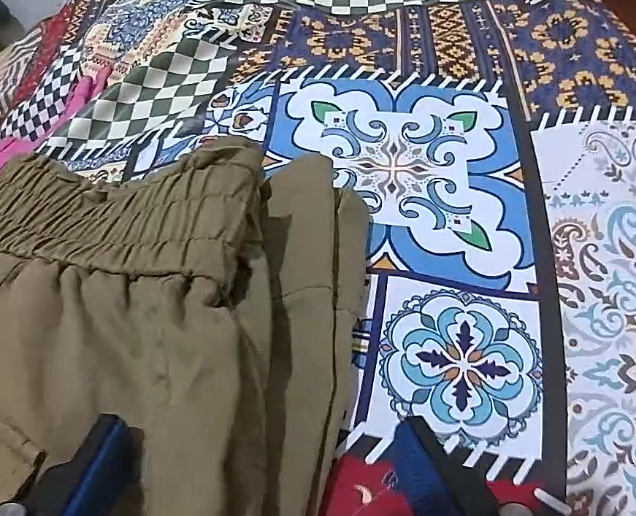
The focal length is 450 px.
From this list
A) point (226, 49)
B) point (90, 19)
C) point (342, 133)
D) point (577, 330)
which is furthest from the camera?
point (90, 19)

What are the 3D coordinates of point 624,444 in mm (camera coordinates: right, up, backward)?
(108, -59, -119)

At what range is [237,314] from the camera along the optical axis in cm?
13.1

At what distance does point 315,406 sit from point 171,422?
0.138 ft

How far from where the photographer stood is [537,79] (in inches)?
9.00

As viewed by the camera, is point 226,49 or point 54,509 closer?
point 54,509

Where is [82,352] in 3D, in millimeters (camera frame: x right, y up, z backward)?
(-73, -28, -124)

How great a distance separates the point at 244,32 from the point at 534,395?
0.991 feet

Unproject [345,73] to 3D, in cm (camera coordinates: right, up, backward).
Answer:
(1.9, 11.1, -25.6)

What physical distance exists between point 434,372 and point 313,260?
0.188 feet

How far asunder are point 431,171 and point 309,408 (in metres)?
0.134

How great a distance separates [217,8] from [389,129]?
0.206 metres

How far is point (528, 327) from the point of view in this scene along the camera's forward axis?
15.8 cm

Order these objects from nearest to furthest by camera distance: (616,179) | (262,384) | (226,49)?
(262,384), (616,179), (226,49)

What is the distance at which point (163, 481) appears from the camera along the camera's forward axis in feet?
0.307

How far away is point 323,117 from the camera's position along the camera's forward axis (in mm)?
240

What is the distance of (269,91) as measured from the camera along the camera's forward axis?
25.6 cm

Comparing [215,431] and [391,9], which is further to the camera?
[391,9]

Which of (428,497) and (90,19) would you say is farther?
(90,19)

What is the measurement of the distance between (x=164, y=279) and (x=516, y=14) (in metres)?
0.300

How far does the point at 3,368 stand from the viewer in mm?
117

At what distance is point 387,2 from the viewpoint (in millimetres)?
330

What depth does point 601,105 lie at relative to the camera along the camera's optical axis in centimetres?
20.0
